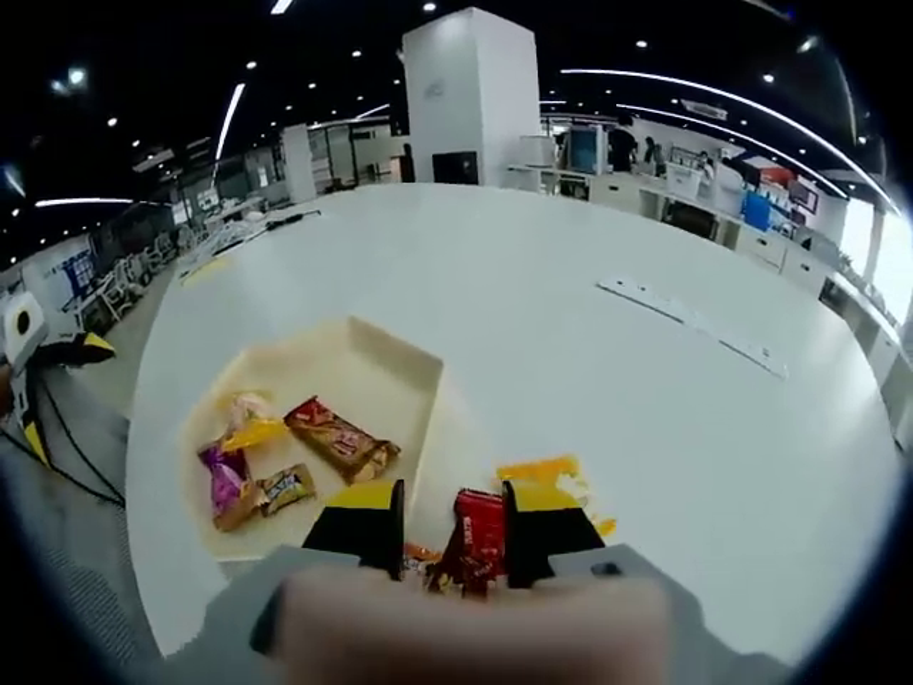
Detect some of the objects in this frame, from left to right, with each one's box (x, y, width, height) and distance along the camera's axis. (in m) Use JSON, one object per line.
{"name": "beige tray", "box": [181, 318, 284, 244], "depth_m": 0.222}
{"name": "purple candy", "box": [198, 441, 52, 76], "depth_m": 0.140}
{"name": "yellow candy wrapper", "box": [220, 391, 67, 60], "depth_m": 0.172}
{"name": "brown candy bar", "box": [257, 464, 60, 53], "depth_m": 0.150}
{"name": "white pillar", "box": [282, 124, 35, 80], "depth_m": 4.702}
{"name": "brown candy bar", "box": [285, 397, 116, 87], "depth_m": 0.163}
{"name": "white cabinet", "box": [504, 166, 38, 27], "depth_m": 2.584}
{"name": "white cabinet", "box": [589, 173, 53, 41], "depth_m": 1.682}

